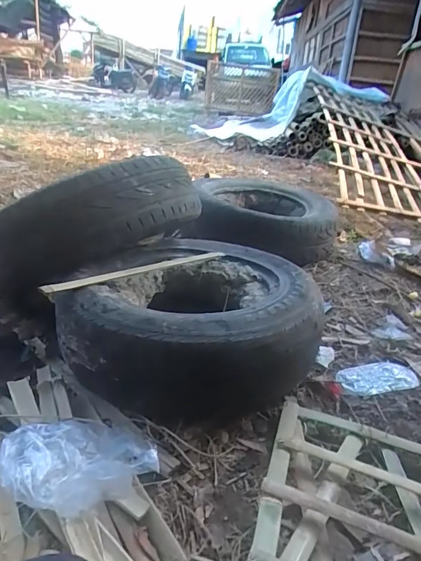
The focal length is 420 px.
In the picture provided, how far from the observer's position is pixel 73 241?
92.0 centimetres

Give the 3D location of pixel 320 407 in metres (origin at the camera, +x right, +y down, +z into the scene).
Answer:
(0.225, 0.259, 0.854)

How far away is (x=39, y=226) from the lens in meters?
0.909

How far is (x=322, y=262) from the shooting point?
5.073 feet

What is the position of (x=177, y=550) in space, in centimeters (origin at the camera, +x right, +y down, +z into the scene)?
(-4.4, 36.6, 56.7)

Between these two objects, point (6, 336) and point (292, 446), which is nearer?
point (292, 446)

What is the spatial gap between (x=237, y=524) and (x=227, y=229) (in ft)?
3.357

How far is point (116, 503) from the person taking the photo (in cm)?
60.2

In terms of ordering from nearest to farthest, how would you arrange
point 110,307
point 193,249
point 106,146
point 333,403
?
point 110,307 < point 333,403 < point 193,249 < point 106,146

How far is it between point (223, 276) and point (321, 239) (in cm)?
63.8

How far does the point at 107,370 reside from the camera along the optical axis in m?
0.745

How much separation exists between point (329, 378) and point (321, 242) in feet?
2.514

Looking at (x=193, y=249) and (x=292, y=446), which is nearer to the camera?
(x=292, y=446)

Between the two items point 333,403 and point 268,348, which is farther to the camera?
point 333,403

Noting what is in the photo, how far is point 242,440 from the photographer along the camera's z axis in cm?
76.5

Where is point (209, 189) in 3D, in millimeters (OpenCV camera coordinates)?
(-6, -377, 1732)

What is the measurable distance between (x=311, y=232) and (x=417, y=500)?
1.013m

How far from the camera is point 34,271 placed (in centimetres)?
100.3

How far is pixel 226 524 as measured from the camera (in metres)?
0.618

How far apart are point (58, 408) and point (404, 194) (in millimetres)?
2361

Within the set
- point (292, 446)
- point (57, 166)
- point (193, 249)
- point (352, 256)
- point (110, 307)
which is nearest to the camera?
point (292, 446)

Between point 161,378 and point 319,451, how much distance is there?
293 millimetres

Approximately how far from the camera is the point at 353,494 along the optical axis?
68.8 cm
